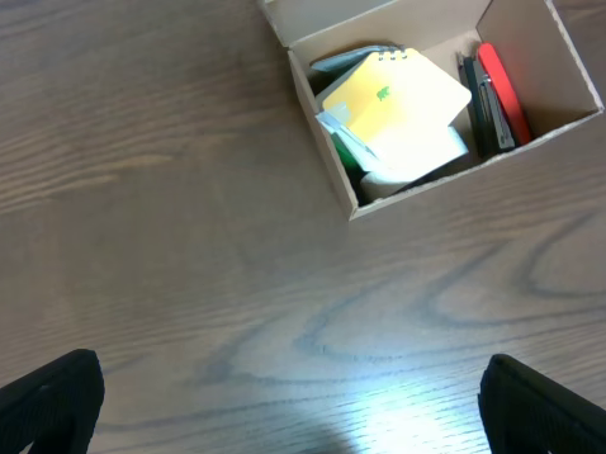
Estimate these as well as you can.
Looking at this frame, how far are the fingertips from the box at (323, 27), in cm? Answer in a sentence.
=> The gap from the gripper tips to the box at (323, 27) is around 29.0 cm.
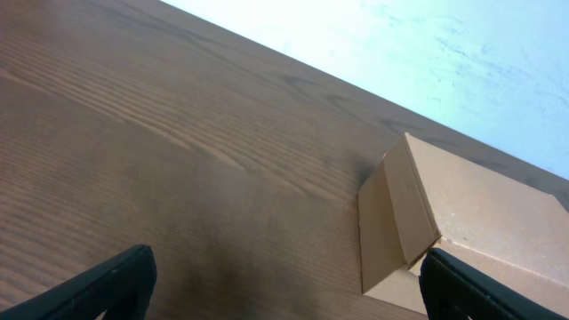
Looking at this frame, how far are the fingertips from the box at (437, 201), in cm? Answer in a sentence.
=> The gap from the gripper tips to the box at (437, 201) is around 17.4 cm.
